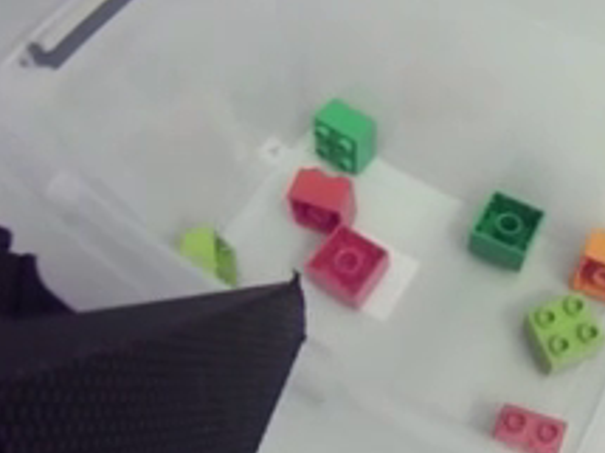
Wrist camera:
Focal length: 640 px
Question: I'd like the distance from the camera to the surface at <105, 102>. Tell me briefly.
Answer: The surface at <105, 102> sits 27.1 centimeters from the camera.

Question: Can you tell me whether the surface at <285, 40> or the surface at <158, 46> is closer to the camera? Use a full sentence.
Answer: Out of the surface at <285, 40> and the surface at <158, 46>, closest to the camera is the surface at <158, 46>.

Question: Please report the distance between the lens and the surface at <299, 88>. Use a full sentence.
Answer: The range from the camera to the surface at <299, 88> is 37.9 centimeters.

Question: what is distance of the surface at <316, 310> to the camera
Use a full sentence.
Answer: From the lens, the surface at <316, 310> is about 34.6 centimeters away.

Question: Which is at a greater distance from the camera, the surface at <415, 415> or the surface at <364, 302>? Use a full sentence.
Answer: Seen from the camera, of the surface at <415, 415> and the surface at <364, 302> the further one is the surface at <364, 302>.

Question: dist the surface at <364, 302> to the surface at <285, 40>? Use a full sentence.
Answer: The surface at <364, 302> and the surface at <285, 40> are 14.8 centimeters apart.

